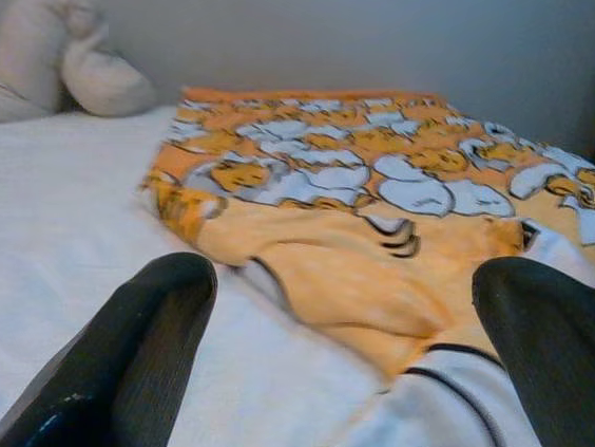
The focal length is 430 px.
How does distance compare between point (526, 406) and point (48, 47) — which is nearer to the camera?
point (526, 406)

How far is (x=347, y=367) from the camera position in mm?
335

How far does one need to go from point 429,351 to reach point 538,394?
0.223m

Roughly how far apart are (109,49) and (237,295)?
0.967 metres

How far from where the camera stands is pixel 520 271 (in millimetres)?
88

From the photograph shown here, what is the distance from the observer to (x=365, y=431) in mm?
266

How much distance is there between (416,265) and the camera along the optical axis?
1.406 feet

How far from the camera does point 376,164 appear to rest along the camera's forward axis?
2.486ft

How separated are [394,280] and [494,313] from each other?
0.273 metres

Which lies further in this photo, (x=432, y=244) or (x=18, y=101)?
(x=18, y=101)

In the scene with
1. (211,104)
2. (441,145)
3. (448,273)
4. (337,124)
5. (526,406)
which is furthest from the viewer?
(211,104)

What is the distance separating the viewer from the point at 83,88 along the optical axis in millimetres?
1074

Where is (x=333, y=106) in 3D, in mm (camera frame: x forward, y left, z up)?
(1188, -101, 320)

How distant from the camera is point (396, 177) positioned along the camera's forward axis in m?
0.703

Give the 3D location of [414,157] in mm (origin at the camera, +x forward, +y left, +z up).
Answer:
(785, -214, 119)

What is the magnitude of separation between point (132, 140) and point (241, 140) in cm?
23.0

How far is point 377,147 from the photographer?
2.788 ft

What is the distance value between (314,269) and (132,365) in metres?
0.334

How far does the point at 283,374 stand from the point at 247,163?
1.579 feet

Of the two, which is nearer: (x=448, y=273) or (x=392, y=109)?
(x=448, y=273)

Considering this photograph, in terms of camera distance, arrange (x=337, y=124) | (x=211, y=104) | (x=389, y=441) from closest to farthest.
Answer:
(x=389, y=441) < (x=337, y=124) < (x=211, y=104)

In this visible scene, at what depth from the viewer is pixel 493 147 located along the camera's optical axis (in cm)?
84.2

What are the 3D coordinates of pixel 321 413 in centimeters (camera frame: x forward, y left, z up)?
(30.1, -1.7, -13.5)
